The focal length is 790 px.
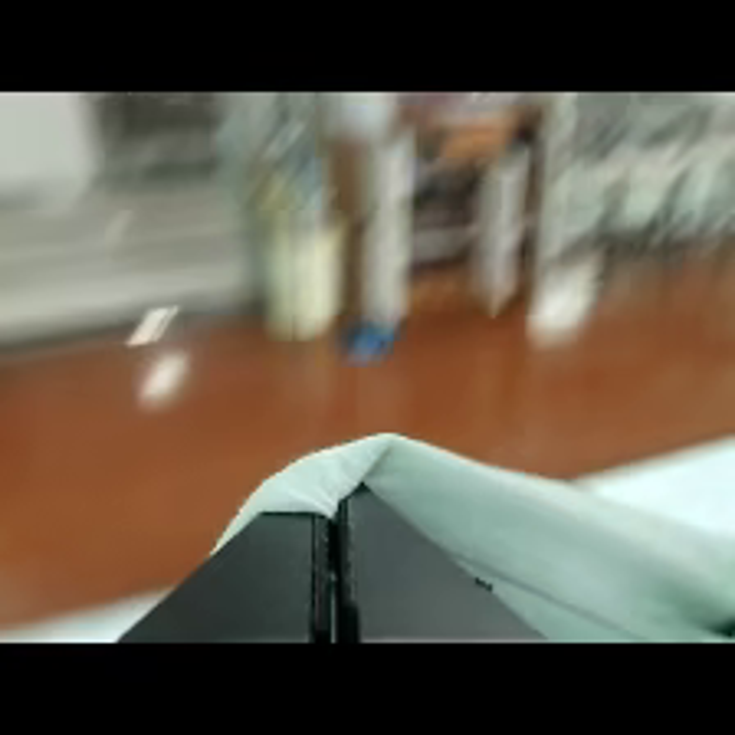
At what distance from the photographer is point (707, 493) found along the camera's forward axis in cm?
113.2

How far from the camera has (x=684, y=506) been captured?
1.107m

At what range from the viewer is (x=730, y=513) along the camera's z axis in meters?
1.096
